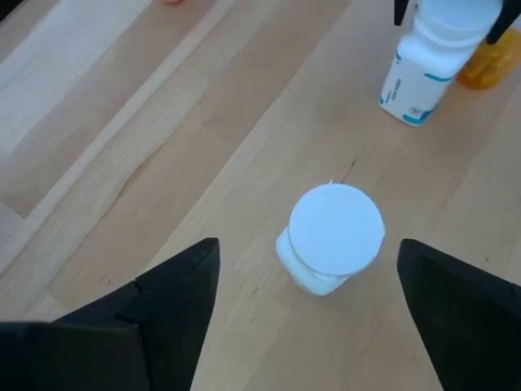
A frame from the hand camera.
If the white cap located at (334, 226) stays put and the white bottle located at (453, 22) is nudged so they touch, which way is the white bottle located at (453, 22) nudged, left or right, as the camera sees it?
=> left
Suppose a radar at the camera lens pinged once. Would the echo off the white cap located at (334, 226) arrive before the echo off the orange bottle located at (496, 58)?
=> yes
If I put my fingers on the right side of the white bottle located at (453, 22), from the camera's view, are they between the white bottle located at (453, 22) and the white cap located at (334, 226)?
=> no
Does the right half of the photo contain less or more of the orange bottle located at (496, 58) than the left half?
=> more
